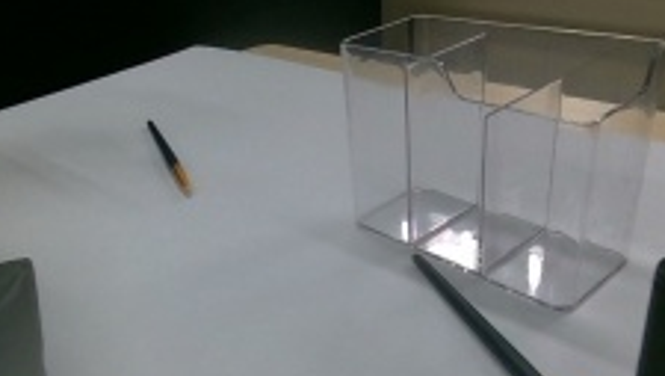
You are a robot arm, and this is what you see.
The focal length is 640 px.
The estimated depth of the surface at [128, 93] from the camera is 62 cm.
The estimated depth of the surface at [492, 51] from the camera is 32 cm.
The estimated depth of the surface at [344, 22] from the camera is 147 cm.
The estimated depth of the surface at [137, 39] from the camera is 114 cm.
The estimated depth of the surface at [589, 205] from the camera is 25 cm.
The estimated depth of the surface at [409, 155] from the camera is 30 cm.
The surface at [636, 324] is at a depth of 27 cm.
